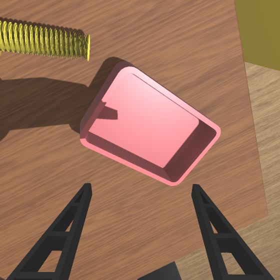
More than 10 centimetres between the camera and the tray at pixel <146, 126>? yes
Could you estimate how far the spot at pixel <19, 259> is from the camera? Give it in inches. It's 10.9 inches away.
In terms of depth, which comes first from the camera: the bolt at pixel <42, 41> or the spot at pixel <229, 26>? The bolt at pixel <42, 41>, by the look of it.
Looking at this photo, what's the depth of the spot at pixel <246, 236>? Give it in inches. Approximately 66.5 inches.
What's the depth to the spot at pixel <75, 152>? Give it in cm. It's about 22.5 centimetres away.
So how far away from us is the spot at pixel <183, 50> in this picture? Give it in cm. That's 20.2 centimetres.
